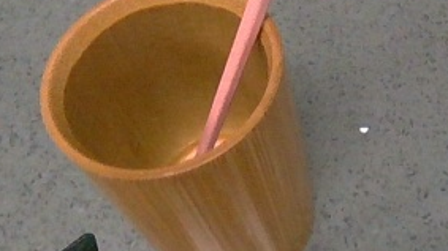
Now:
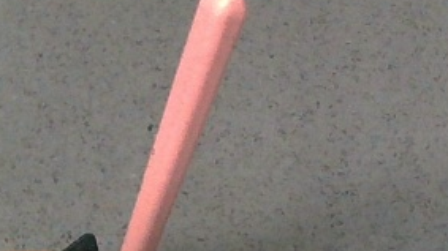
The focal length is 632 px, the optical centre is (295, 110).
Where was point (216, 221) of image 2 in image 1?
[325, 51]
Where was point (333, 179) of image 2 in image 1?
[431, 26]
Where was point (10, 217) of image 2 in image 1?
hidden
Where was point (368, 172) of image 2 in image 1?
out of view
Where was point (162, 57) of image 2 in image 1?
out of view
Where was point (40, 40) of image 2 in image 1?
out of view
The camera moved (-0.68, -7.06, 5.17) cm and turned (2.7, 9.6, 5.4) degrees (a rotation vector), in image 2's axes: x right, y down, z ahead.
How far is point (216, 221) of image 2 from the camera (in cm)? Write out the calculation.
Match in image 1: (325, 51)
Lens distortion: small
With the camera's turn undone = (325, 51) rotated by (-2.7, -9.6, -5.4) degrees = (215, 83)
Disparity in y = 83 - 221 = -138 px
Pixels from centre = 83 - 110 = -27 px
Depth = (focal length × move down - pixels from centre × move ahead) / disparity = (632 × (-7.06) - (-27) × 5.17) / (-138) = (-4461.92 - (-139.59)) / (-138) = -4322.33 / (-138) = 31.3 cm
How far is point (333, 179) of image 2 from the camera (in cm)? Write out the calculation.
Match in image 1: (431, 26)
Lens distortion: small
With the camera's turn undone = (431, 26) rotated by (-2.7, -9.6, -5.4) degrees = (316, 50)
Disparity in y = 50 - 179 = -129 px
Pixels from centre = 50 - 110 = -60 px
Depth = (focal length × move down - pixels from centre × move ahead) / disparity = (632 × (-7.06) - (-60) × 5.17) / (-129) = (-4461.92 - (-310.2)) / (-129) = -4151.72 / (-129) = 32.2 cm
